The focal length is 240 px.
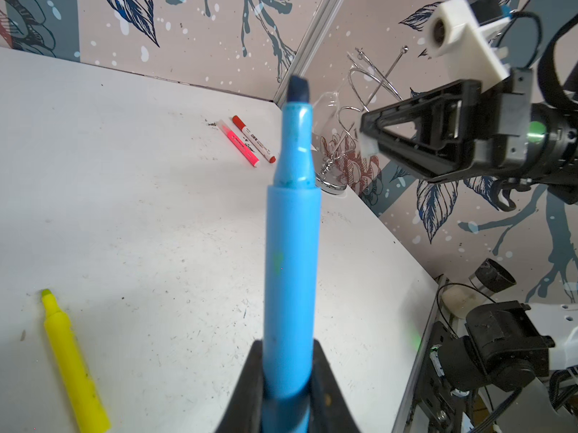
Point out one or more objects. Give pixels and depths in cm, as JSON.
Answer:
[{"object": "white pen", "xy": [255, 139], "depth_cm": 55.5}, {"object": "yellow pen", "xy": [69, 359], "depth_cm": 18.4}, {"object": "blue pen", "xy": [292, 240], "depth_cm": 6.0}, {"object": "translucent pen cap", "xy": [369, 145], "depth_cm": 22.1}]

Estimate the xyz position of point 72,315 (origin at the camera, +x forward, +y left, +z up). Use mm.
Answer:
(209, 188, -80)

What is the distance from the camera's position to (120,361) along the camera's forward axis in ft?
0.684

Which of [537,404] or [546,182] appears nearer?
[546,182]

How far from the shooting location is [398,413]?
0.328m

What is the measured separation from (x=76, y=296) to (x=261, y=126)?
1.751 feet

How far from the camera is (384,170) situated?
2.322ft

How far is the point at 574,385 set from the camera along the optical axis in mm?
544

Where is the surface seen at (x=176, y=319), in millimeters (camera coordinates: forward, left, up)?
(252, 116, -100)

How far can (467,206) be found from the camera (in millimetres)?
603

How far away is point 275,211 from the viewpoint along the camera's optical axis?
0.060 m

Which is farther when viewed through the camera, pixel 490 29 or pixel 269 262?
pixel 490 29

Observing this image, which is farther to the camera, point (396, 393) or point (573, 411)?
point (573, 411)

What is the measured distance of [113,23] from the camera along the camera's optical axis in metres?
0.447

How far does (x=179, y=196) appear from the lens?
1.160ft

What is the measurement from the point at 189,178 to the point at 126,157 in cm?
8.8

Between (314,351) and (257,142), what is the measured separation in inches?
20.51

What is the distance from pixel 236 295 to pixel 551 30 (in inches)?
28.09
